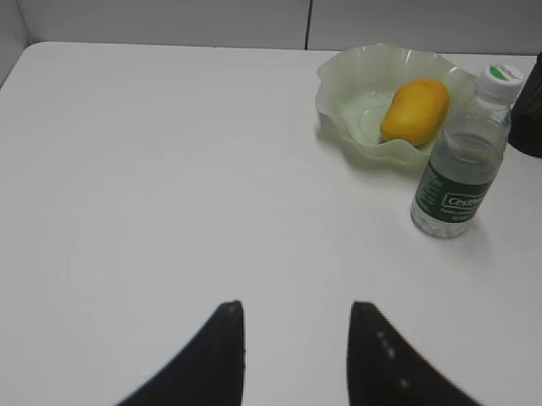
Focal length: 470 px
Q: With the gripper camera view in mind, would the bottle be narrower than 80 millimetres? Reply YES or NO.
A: YES
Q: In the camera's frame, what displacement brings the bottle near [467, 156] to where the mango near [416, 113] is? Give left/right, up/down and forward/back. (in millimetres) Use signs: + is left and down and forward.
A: (6, -64, 133)
